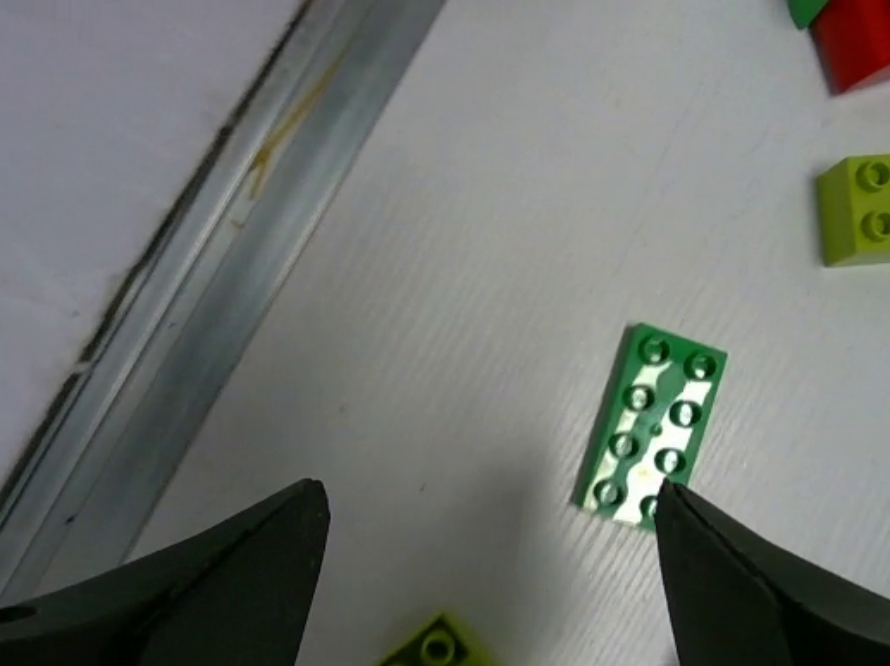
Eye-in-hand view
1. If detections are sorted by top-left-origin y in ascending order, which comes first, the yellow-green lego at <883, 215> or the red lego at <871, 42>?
the red lego
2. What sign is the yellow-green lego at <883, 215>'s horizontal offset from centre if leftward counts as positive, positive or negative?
negative
